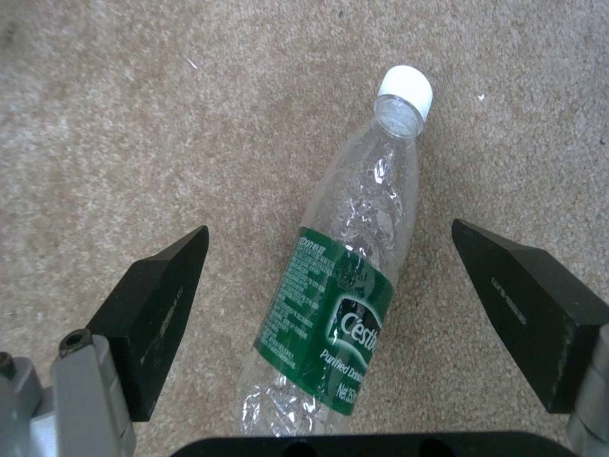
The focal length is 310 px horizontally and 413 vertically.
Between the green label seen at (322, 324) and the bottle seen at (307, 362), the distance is 1.4 cm.
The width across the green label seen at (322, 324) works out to 5.1 cm.
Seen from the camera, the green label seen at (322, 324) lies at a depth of 13.5 cm.
